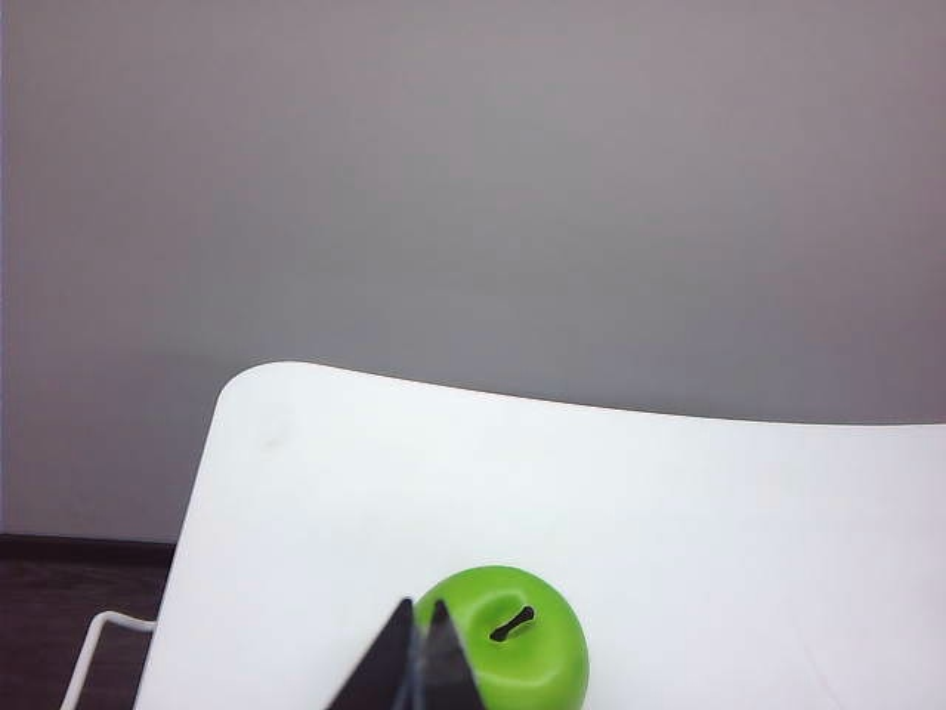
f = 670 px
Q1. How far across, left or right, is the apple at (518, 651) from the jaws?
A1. right: 0.02m

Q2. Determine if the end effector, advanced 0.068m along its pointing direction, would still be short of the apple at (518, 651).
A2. yes

